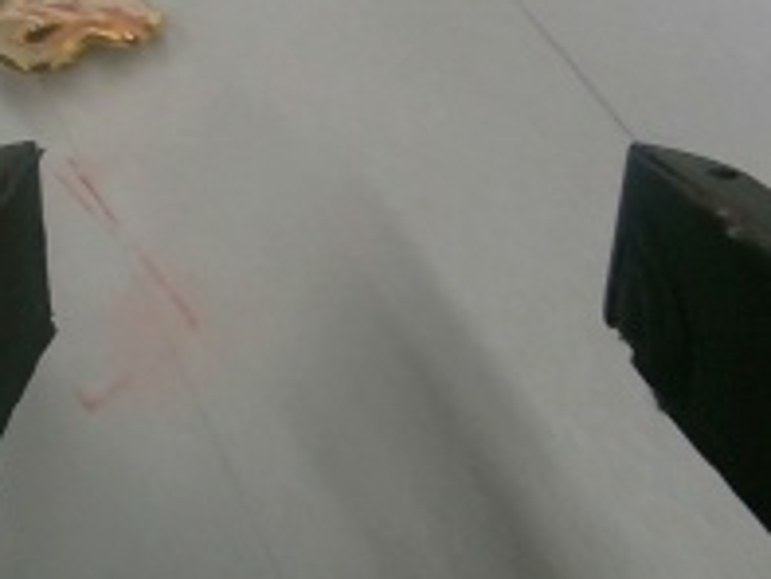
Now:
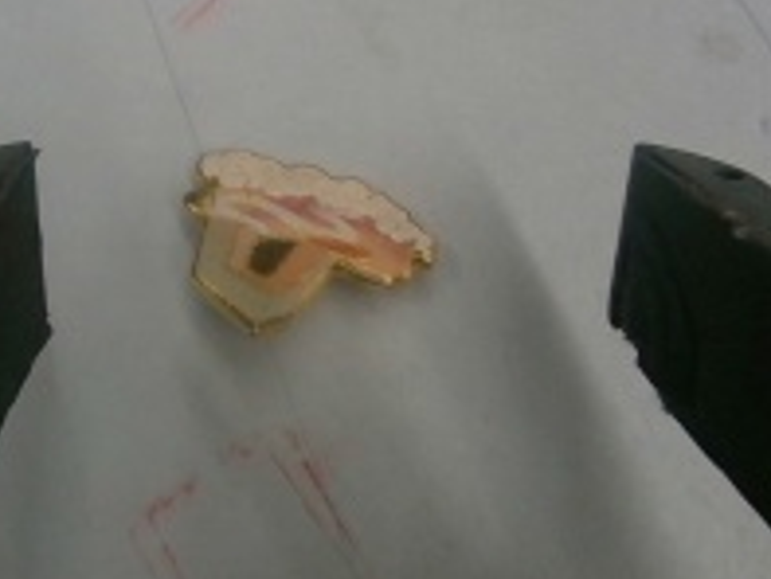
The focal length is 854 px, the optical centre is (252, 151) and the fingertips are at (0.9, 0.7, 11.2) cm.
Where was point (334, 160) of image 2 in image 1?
out of view
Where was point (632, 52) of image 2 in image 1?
out of view
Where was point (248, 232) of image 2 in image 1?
[27, 24]
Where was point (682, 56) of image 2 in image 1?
out of view
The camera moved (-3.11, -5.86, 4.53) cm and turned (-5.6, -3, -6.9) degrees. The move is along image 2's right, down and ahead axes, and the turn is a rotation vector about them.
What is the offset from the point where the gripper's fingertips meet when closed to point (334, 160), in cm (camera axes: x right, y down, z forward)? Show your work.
Same point in image 1: out of view, so can't triangulate
Estimated depth: about 13.6 cm
Right of the camera = (x - centre x) * depth / focal length = (334 - 252) * 13.6 / 854 = 1.3 cm
Down from the camera = (y - centre y) * depth / focal length = (160 - 151) * 13.6 / 854 = 0.1 cm
Offset = (right, down, depth) - fingertips = (1.3, 0.1, 13.6) - (0.9, 0.7, 11.2) = (0.4, -0.6, 2.4) cm
Would the fingertips close on that exact spot? no
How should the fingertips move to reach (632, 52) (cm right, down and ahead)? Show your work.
Same point in image 1: out of view, so can't triangulate
Estimated depth: about 13.9 cm
Right of the camera = (x - centre x) * depth / focal length = (632 - 252) * 13.9 / 854 = 6.2 cm
Down from the camera = (y - centre y) * depth / focal length = (52 - 151) * 13.9 / 854 = -1.6 cm
Offset = (right, down, depth) - fingertips = (6.2, -1.6, 13.9) - (0.9, 0.7, 11.2) = (5.3, -2.3, 2.7) cm
Would the fingertips close on that exact spot? no
